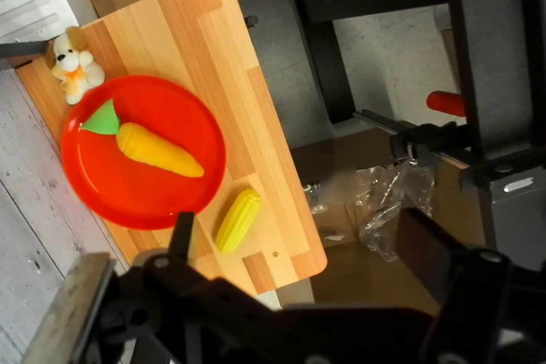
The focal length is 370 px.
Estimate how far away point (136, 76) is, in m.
0.395
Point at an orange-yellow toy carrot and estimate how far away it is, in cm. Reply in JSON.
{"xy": [157, 152], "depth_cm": 40.2}
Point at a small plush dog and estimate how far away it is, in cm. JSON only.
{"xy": [76, 66], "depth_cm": 36.8}
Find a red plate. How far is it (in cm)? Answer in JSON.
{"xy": [139, 194], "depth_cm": 44.9}
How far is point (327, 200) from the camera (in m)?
1.112
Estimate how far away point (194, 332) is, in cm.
9.5
